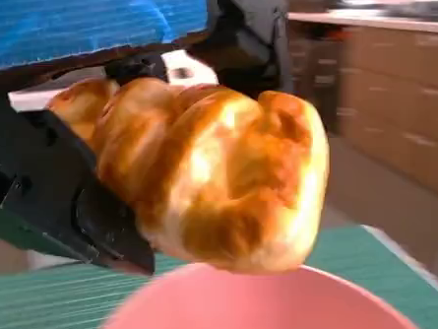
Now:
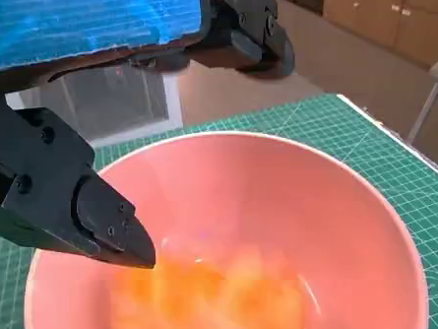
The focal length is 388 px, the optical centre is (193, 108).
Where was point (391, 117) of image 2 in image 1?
[414, 250]
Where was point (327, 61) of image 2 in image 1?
[344, 184]
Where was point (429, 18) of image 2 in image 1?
out of view
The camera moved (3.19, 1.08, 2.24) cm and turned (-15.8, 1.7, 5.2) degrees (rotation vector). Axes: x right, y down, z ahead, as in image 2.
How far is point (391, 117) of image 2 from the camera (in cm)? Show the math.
In image 1: (414, 250)
Lens distortion: small
Corrected for the turn = (414, 250) rotated by (15.8, -1.7, -5.2) degrees = (395, 118)
Shift in x = 395 - 391 = 4 px, too small to triangulate
Depth ≈ 177.1 cm
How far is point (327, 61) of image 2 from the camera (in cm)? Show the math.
In image 1: (344, 184)
Lens distortion: small
Corrected for the turn = (344, 184) rotated by (15.8, -1.7, -5.2) degrees = (331, 63)
Shift in x = 331 - 327 = 4 px, too small to triangulate
Depth ≈ 230.5 cm
